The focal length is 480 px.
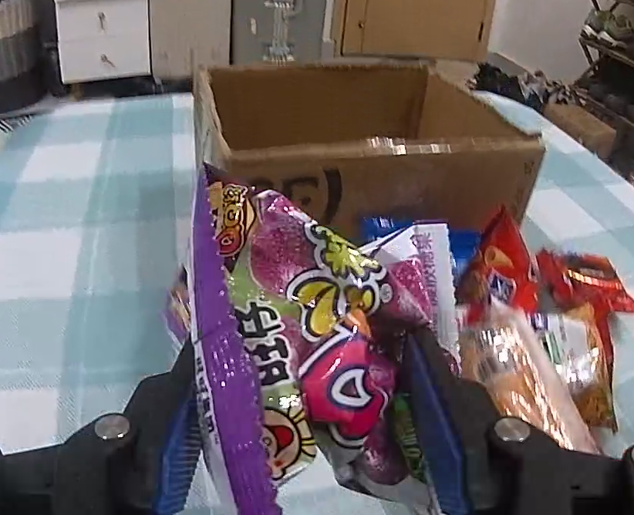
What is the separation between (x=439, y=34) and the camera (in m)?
2.329

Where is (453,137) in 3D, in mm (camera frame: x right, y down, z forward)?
(107, -93, 354)

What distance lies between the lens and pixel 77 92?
1.608m

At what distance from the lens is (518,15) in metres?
2.183

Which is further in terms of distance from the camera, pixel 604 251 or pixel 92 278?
pixel 604 251

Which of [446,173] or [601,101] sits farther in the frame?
[601,101]

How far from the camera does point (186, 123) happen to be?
487 mm

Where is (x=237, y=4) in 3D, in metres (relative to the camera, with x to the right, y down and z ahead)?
(-0.287, -0.909, 1.520)

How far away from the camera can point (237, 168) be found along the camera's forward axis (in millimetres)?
223

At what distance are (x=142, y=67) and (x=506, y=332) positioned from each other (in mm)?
1741

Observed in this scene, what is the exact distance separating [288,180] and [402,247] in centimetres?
11.5

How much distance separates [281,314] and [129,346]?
194 mm

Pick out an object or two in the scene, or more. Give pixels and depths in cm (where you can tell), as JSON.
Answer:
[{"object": "counter", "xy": [34, 226], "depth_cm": 33.1}, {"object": "open cardboard box", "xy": [365, 133]}, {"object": "purple snack bag", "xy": [296, 349], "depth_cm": 9.3}]

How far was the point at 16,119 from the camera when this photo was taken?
1.453m

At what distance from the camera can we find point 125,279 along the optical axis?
0.300m

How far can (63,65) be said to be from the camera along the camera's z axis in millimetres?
1477

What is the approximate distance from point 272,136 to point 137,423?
0.332m

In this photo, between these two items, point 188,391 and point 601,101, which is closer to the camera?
point 188,391
